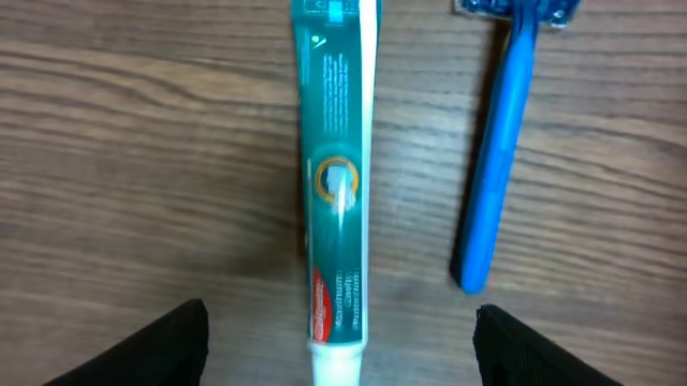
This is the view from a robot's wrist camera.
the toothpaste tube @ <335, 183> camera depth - 0.116 m
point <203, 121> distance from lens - 0.133 m
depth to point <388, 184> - 0.134 m
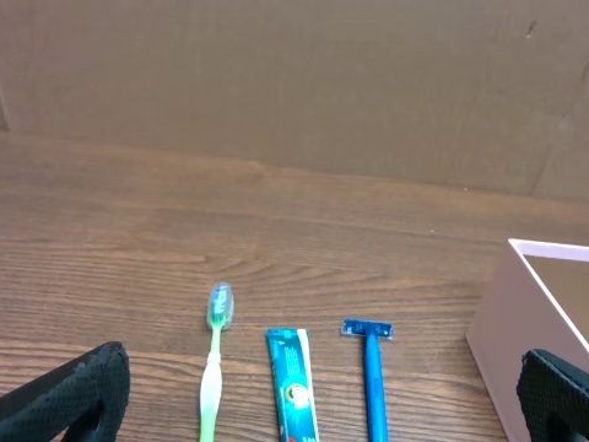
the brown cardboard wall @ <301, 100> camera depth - 0.562 m
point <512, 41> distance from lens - 0.502 m
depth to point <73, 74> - 0.564 m
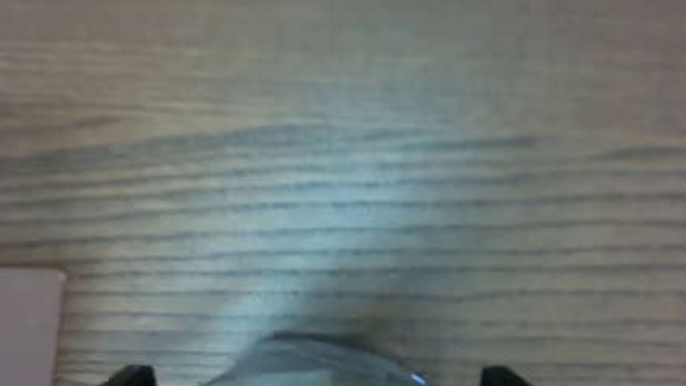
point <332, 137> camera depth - 0.235 m
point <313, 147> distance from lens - 0.234 m
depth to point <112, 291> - 0.225 m
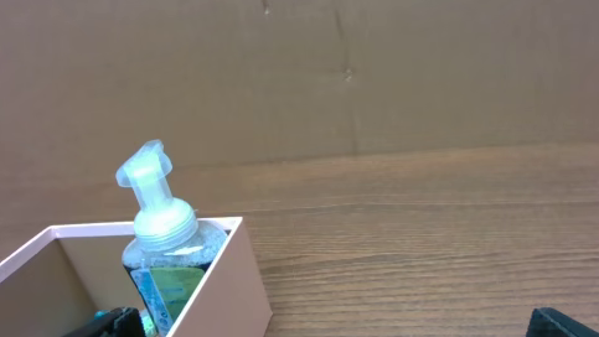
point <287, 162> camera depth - 0.660 m
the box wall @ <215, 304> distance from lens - 0.265 m
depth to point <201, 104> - 0.661 m
